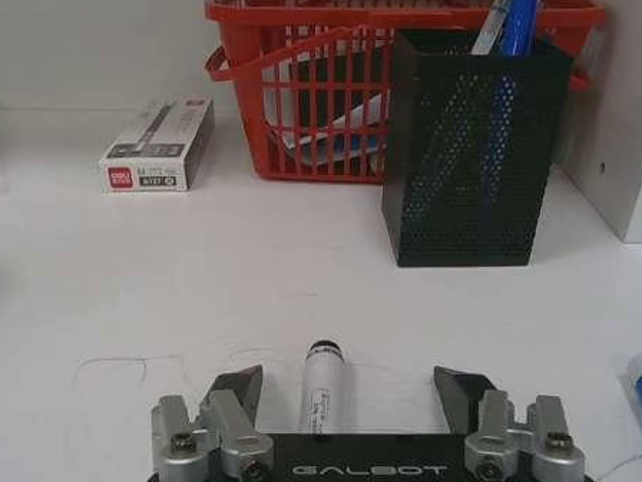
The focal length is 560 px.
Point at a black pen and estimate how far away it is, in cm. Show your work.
Pixel: (326, 390)
Opposite edges: (303, 386), (346, 388)
Size in the image = sqrt((346 - 303)^2 + (388 - 386)^2) = 43 px
Real size ≈ 1.7 cm
Depth = focal length * real size / size in the image = 560 * 1.7 / 43 = 22.1 cm
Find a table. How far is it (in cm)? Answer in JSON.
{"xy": [43, 339], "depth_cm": 24.9}
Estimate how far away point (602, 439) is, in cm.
20.3
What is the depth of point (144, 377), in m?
0.229
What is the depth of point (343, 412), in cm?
21.4
